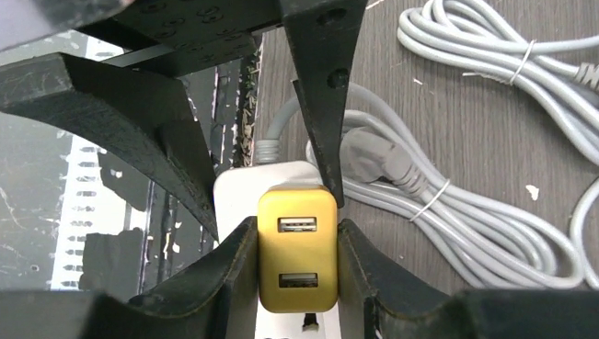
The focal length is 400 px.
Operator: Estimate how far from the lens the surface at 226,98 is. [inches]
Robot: 11.7 in
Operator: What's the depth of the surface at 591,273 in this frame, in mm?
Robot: 234 mm
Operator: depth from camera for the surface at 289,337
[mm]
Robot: 159 mm
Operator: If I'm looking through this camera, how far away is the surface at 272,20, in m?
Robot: 0.147 m
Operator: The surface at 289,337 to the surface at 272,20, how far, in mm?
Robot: 123 mm
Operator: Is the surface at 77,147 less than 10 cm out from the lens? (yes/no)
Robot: no
